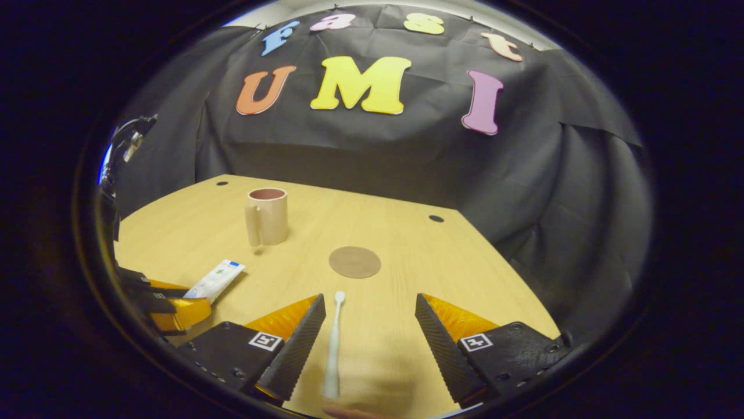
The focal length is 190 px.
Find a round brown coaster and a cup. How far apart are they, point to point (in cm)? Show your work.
Round brown coaster: pixel (355, 262), depth ≈ 31.2 cm
Cup: pixel (262, 220), depth ≈ 27.9 cm
Offset in the image plane ≈ 17.9 cm
Depth offset = 31.2 - 27.9 = 3.3 cm
Total distance = √(offset in the image plane² + depth offset²) = √(17.9² + 3.3²) = 18.2 cm
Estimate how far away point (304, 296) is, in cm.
21.7
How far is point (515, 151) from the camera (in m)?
0.536
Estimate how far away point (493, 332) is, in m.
0.063
